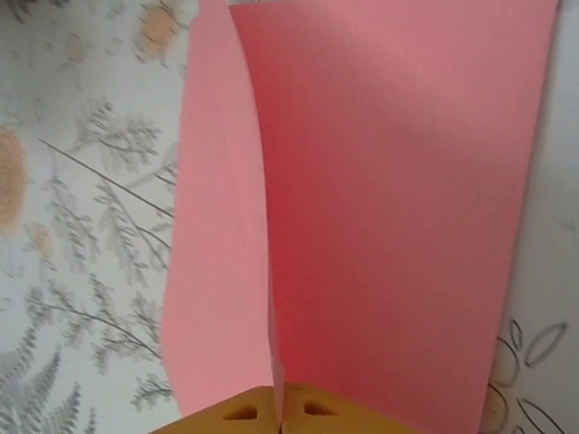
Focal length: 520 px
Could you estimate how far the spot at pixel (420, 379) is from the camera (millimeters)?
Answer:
103
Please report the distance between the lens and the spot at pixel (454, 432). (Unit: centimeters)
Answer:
10.0
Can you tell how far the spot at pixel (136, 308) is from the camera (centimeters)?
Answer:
16.6
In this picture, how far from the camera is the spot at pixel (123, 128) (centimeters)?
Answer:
16.8
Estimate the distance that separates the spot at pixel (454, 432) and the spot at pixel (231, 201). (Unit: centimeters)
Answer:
7.5
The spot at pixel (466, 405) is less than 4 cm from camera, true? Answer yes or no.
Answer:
no
